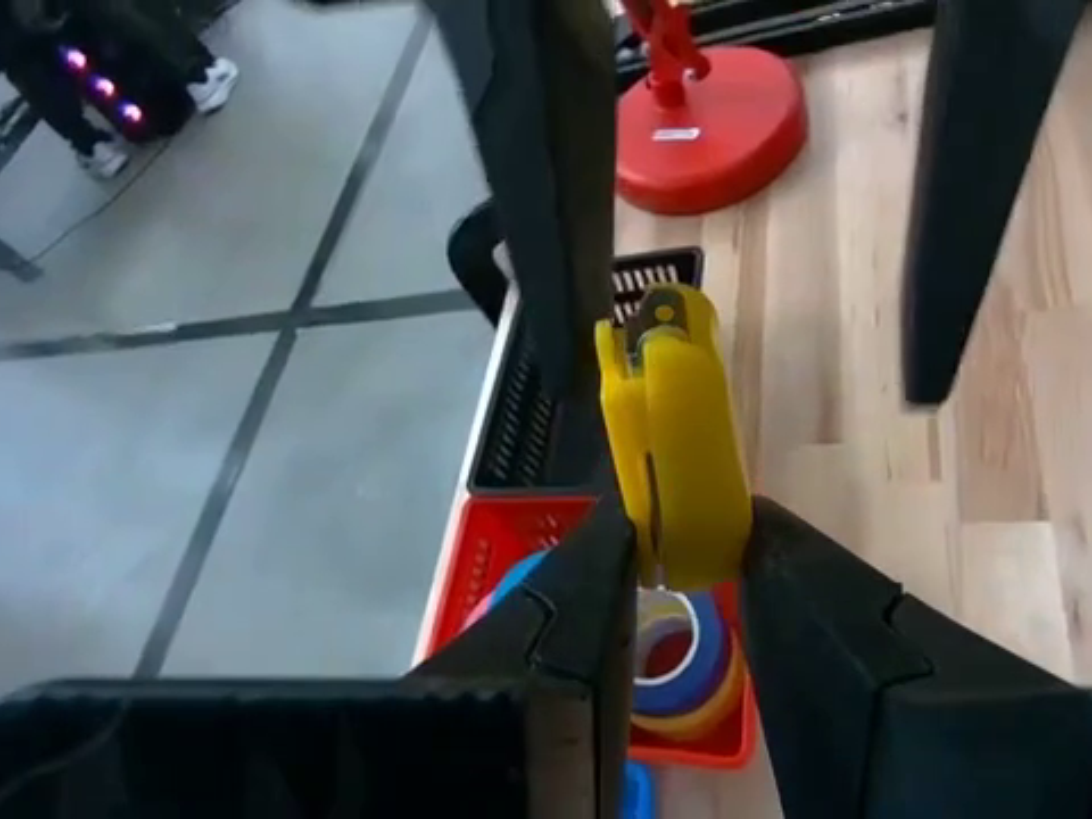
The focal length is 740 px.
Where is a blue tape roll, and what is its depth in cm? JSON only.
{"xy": [672, 692], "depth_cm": 30.2}
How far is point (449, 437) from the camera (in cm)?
166.6
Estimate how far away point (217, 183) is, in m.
2.83
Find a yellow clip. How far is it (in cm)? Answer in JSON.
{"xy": [663, 371], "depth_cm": 8.1}
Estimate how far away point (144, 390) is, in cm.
222.8
